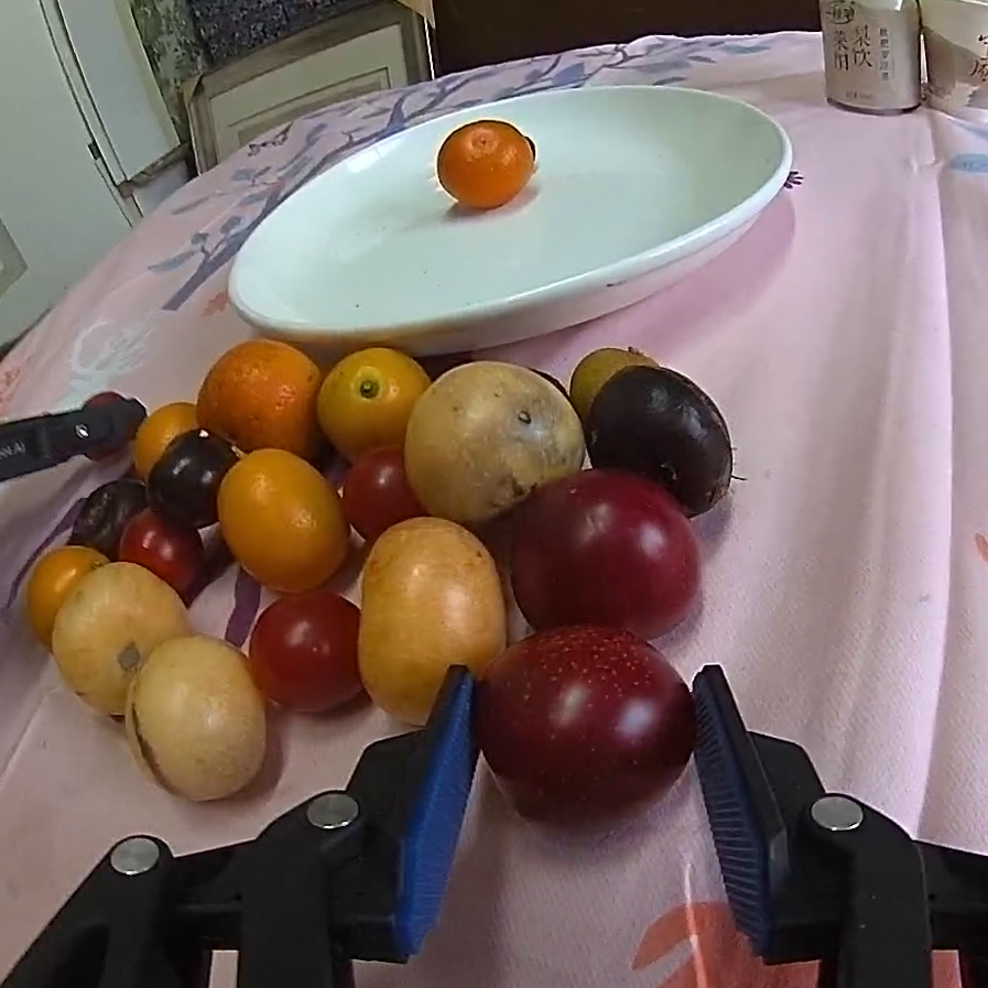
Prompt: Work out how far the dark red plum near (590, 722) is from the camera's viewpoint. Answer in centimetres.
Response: 10 centimetres

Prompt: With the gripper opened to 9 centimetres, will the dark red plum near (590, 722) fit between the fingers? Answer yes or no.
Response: Yes

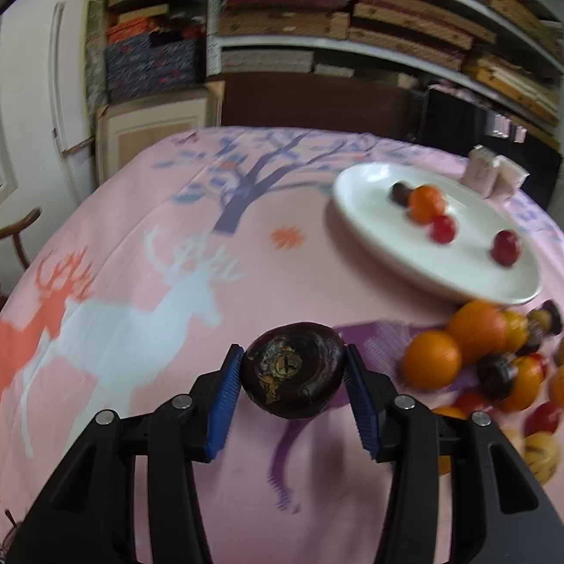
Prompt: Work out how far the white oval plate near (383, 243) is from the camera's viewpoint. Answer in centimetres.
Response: 18 centimetres

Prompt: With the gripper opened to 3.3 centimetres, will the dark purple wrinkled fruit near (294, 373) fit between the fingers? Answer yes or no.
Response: No

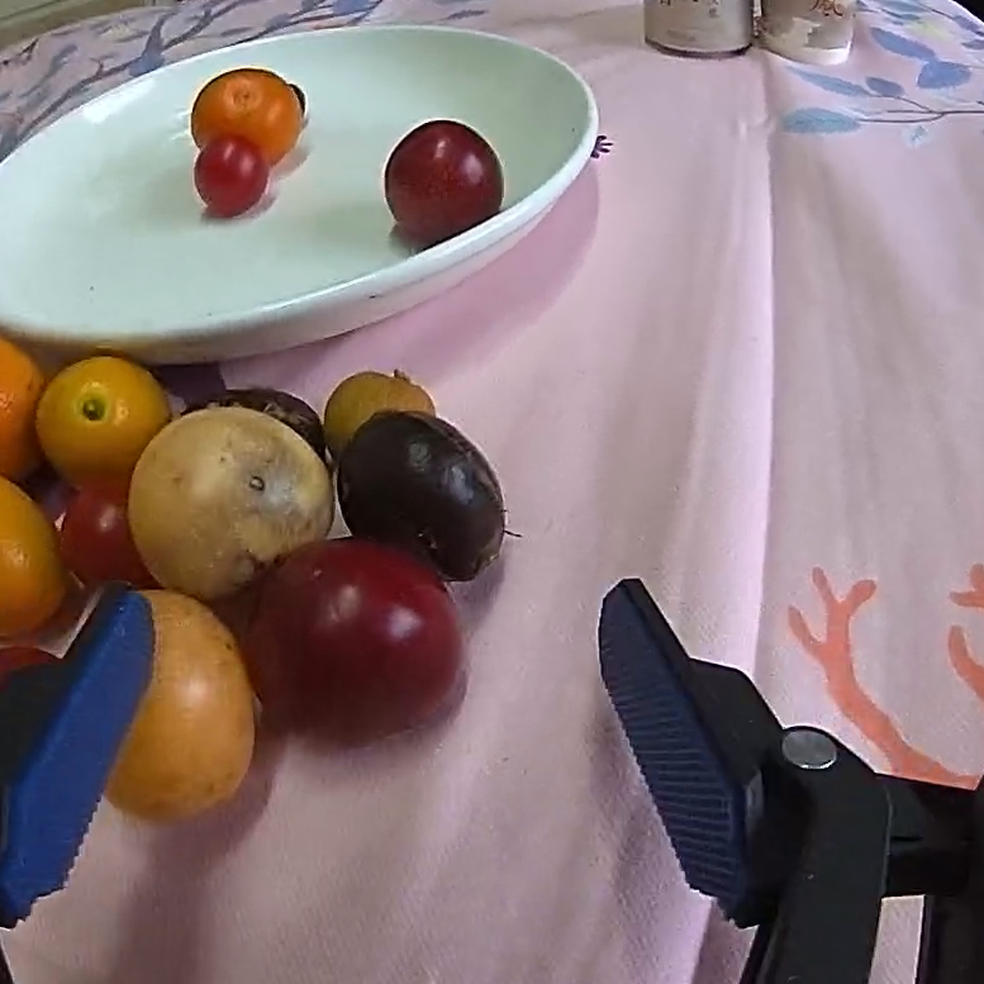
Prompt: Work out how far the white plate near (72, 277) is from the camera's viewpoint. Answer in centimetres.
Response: 28 centimetres

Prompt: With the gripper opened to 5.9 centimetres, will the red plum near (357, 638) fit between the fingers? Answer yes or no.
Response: Yes

